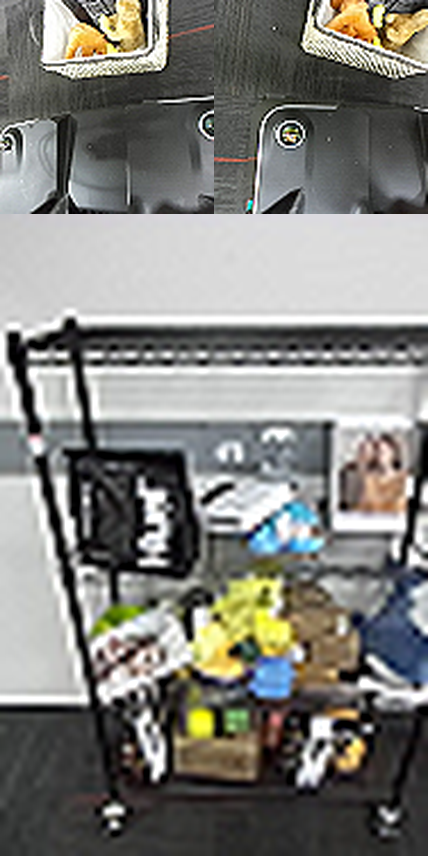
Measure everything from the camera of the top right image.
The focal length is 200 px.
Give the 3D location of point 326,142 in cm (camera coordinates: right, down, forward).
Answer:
(1.2, 7.3, 42.0)

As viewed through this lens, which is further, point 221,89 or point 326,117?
point 221,89

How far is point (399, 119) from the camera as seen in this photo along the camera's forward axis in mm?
526

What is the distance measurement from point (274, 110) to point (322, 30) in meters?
0.252

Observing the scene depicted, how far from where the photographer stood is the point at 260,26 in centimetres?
64.3

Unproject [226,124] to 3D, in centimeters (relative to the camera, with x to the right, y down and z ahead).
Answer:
(-28.1, 5.1, 61.9)

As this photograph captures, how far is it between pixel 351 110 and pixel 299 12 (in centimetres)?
41.4

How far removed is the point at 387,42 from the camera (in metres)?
0.665

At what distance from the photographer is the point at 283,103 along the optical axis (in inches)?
16.47

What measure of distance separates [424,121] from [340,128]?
0.258 m

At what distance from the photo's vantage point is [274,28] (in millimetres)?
654

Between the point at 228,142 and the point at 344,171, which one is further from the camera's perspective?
the point at 228,142

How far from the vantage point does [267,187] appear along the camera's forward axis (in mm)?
375

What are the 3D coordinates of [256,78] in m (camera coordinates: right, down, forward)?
(-0.199, -0.088, 0.642)

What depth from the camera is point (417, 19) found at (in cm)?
58.5

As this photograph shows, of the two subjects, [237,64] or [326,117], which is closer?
[326,117]

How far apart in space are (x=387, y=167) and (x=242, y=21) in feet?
1.919

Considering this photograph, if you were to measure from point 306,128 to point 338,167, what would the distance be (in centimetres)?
10.5

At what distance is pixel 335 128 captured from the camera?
1.412ft

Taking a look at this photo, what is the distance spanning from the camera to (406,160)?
0.505 meters

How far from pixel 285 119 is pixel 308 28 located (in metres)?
0.320
